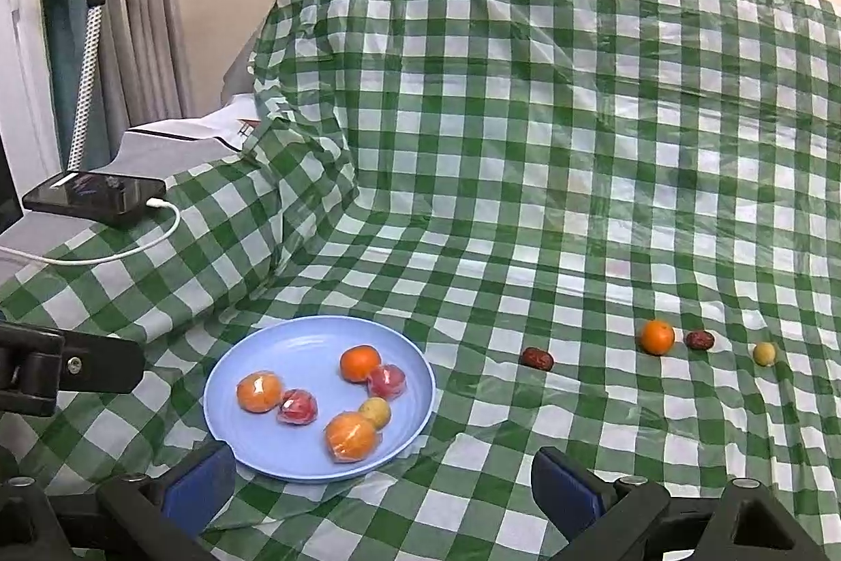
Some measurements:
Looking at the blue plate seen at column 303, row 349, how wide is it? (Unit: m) 0.196 m
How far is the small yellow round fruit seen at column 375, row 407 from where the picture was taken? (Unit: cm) 41.2 cm
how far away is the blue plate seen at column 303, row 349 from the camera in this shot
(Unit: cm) 49.5 cm
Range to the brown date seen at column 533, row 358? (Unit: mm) 476 mm
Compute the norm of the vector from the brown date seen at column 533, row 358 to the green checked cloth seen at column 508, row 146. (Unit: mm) 326 mm
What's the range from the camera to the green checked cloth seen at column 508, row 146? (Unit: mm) 649 mm
